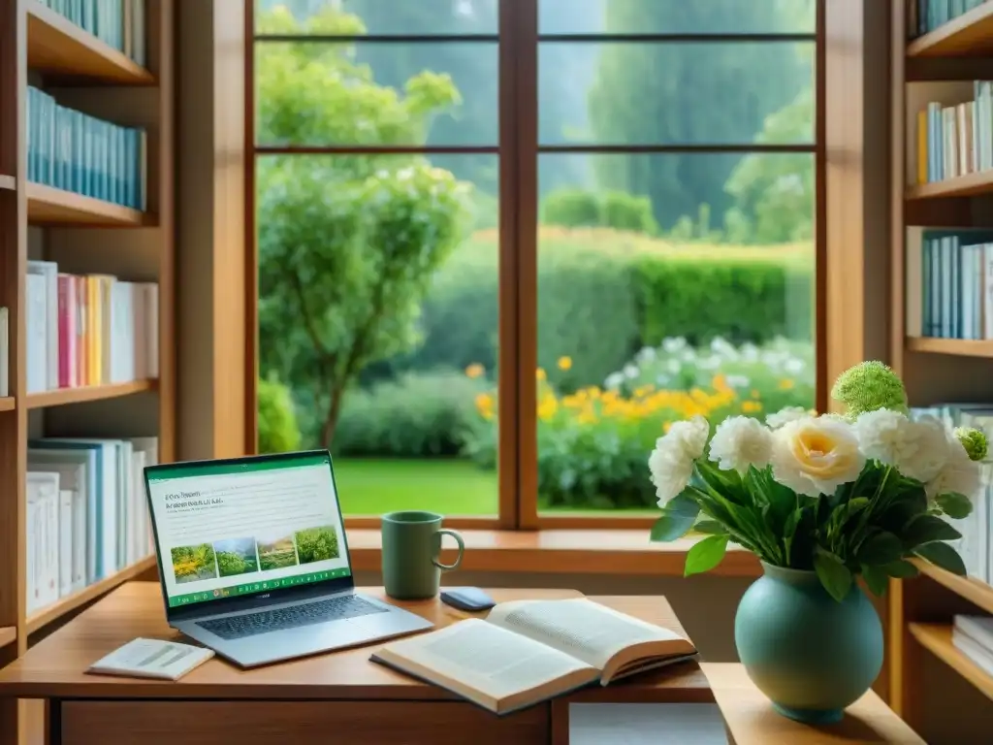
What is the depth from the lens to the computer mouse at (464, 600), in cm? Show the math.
Edges: (440, 599), (493, 599)
True size across the line of sight ≈ 9.8 cm
Size in pixels = 493 - 440 = 53 px
Focal length ≈ 1000 px
Depth = focal length × true size / size in pixels = 1000 × 9.8 / 53 = 184.9 cm
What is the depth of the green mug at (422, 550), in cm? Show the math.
Edges: (421, 510), (421, 600)
True size across the line of sight ≈ 17.0 cm
Size in pixels = 600 - 510 = 90 px
Depth = focal length × true size / size in pixels = 1000 × 17.0 / 90 = 188.9 cm
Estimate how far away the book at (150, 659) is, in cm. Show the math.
Edges: (87, 670), (214, 653)
True size across the line of sight ≈ 19.7 cm
Size in pixels = √((214 - 87)² + (670 - 653)²) = 128 px
Depth = focal length × true size / size in pixels = 1000 × 19.7 / 128 = 153.9 cm
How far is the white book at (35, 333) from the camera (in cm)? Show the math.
Edges: (36, 273), (36, 392)
True size across the line of sight ≈ 24.2 cm
Size in pixels = 392 - 273 = 119 px
Depth = focal length × true size / size in pixels = 1000 × 24.2 / 119 = 203.4 cm
